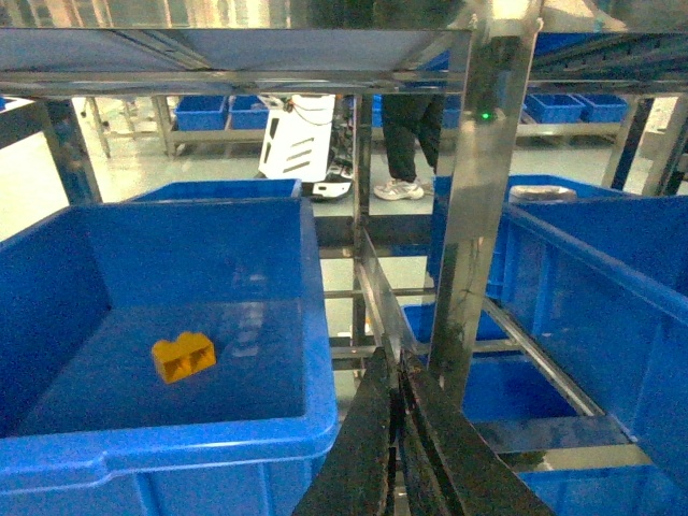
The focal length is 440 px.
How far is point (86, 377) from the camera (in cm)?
54.1
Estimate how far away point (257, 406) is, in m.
0.499
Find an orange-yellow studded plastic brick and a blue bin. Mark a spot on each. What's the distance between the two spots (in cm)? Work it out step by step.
Orange-yellow studded plastic brick: pixel (180, 359), depth ≈ 52.4 cm
Blue bin: pixel (103, 280), depth ≈ 66.8 cm
Gap in the image plane ≈ 19.8 cm
Depth gap = 66.8 − 52.4 = 14.4 cm
Straight-line distance = √(gap in the image plane² + depth gap²) = √(19.8² + 14.4²) = 24.5 cm
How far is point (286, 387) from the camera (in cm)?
52.5
